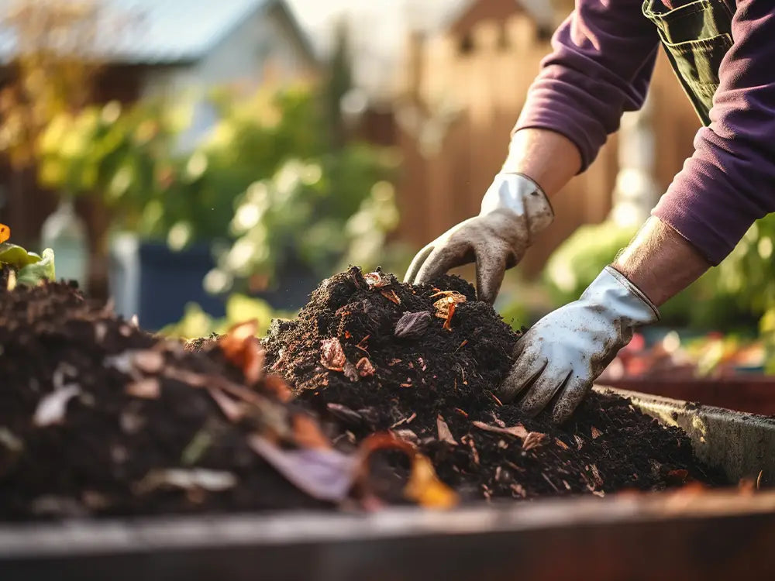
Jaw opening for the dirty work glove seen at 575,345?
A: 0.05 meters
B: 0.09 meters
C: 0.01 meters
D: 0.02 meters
B
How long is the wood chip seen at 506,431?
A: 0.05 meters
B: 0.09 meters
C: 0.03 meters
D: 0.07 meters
D
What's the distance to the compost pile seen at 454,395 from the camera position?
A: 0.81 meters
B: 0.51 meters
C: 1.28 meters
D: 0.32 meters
C
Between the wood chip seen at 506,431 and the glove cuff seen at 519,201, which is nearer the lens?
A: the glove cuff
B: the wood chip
B
